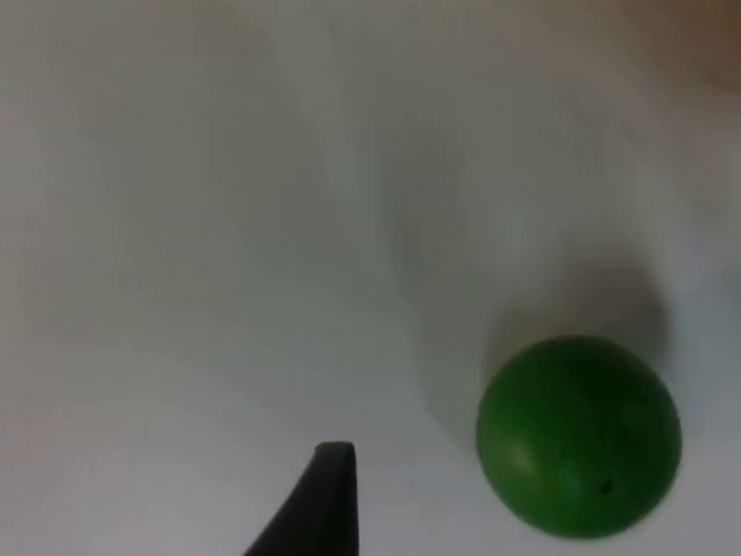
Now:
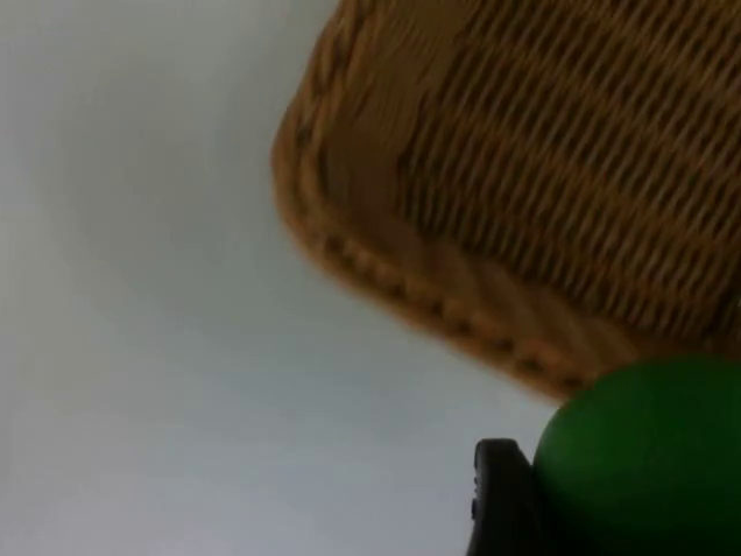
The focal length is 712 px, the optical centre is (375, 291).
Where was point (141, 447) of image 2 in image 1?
[83, 190]
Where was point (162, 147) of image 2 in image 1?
out of view
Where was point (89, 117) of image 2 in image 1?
out of view
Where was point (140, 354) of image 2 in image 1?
[80, 36]
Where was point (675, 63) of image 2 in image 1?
out of view
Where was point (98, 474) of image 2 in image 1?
[15, 230]
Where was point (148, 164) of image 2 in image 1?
out of view
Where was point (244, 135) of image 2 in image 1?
out of view
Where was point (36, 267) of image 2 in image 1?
out of view
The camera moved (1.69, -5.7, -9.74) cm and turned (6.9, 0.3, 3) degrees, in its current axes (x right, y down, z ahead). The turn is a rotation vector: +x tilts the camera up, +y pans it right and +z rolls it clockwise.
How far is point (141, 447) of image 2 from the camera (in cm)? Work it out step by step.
Same point in image 1: (83, 190)
Lens distortion: small
With the camera's turn undone = (83, 190) rotated by (-6.9, -0.3, -3) degrees = (78, 292)
Parallax in y = 292 - 447 = -155 px
Pixels from centre = 292 - 291 = 1 px
Depth = (focal length * move down - pixels from centre * move ahead) / parallax = (712 * (-5.7) - 1 * (-9.74)) / (-155) = (-4058.4 - (-9.74)) / (-155) = -4048.66 / (-155) = 26.1 cm
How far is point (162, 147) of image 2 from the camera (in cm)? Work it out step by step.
Same point in image 1: out of view, so can't triangulate
Depth ≈ 26.2 cm
